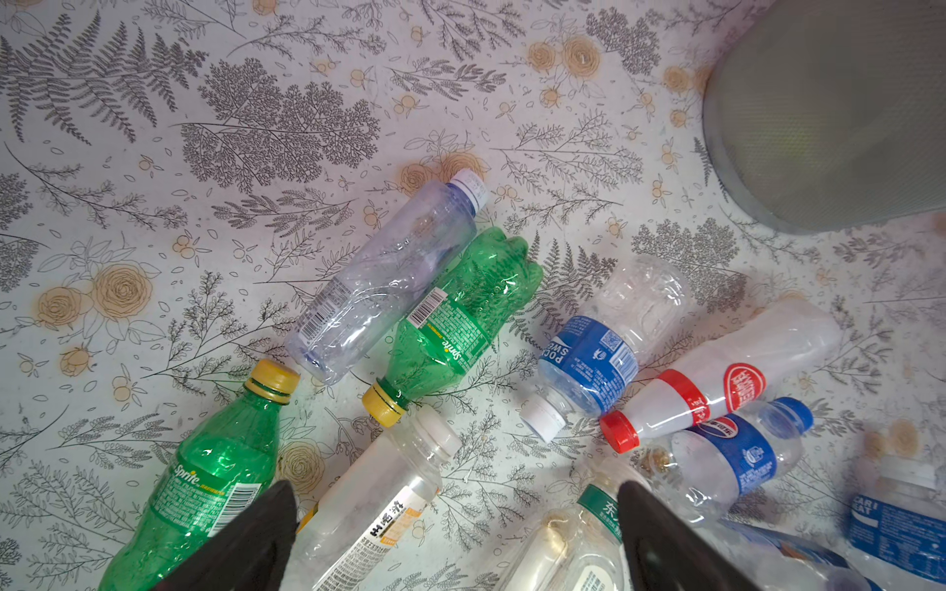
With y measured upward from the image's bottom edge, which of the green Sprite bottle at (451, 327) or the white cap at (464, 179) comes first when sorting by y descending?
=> the white cap
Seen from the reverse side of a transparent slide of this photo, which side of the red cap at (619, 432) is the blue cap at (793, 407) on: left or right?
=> left
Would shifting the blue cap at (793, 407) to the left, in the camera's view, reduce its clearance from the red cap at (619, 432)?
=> yes
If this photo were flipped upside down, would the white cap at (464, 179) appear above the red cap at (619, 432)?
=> no
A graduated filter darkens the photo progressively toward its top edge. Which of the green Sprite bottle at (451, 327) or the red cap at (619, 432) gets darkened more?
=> the green Sprite bottle
